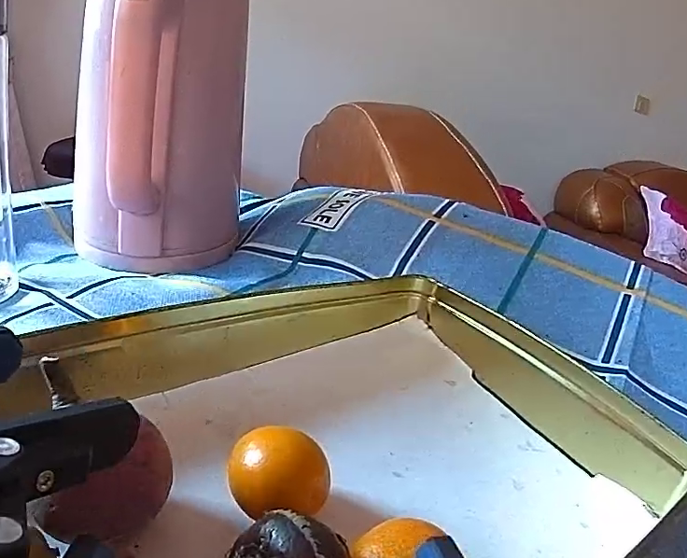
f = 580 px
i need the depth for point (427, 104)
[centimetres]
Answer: 244.9
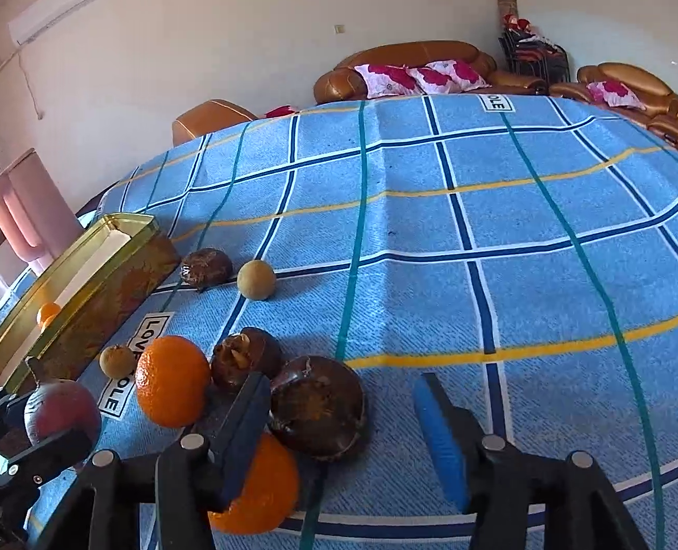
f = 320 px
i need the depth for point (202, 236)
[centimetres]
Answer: 29.2
